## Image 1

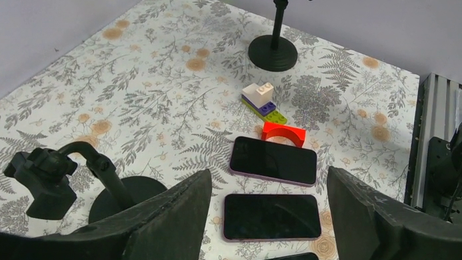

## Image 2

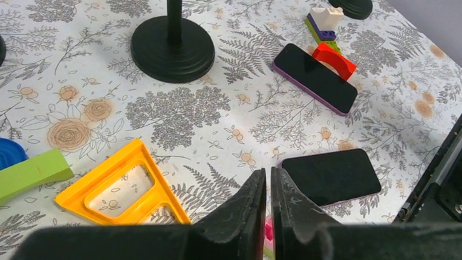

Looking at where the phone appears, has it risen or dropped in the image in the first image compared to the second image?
dropped
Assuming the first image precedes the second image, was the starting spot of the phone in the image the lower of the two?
yes
